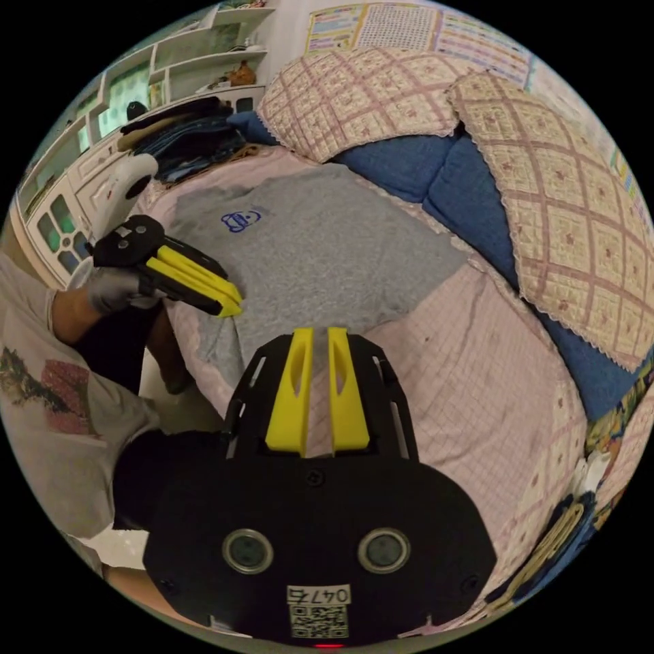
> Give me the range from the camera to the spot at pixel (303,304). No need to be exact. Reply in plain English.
The spot at pixel (303,304) lies at roughly 12 inches from the camera.
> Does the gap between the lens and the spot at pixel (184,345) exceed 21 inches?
no
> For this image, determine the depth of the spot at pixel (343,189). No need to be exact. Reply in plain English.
Looking through the camera, the spot at pixel (343,189) is about 19 inches away.
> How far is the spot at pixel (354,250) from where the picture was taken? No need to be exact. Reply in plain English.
The spot at pixel (354,250) has a depth from the camera of 15 inches.
